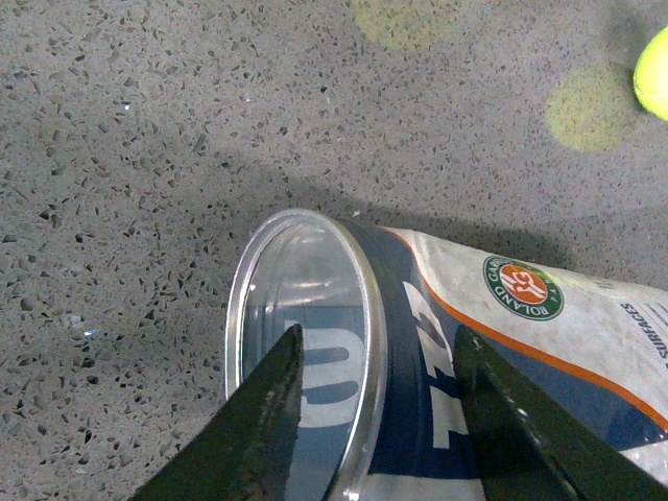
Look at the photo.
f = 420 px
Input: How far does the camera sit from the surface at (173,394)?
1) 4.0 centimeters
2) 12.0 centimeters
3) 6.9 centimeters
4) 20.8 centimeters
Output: 2
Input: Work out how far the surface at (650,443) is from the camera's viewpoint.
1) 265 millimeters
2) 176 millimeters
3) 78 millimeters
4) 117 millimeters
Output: 4
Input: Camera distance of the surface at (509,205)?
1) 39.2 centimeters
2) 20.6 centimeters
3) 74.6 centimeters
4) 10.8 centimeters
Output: 2
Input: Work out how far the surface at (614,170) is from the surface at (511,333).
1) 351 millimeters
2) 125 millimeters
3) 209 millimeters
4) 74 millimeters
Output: 3
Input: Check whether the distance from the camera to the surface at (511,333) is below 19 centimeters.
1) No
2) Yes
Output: 2
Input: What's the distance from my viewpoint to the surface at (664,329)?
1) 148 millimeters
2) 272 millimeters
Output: 1
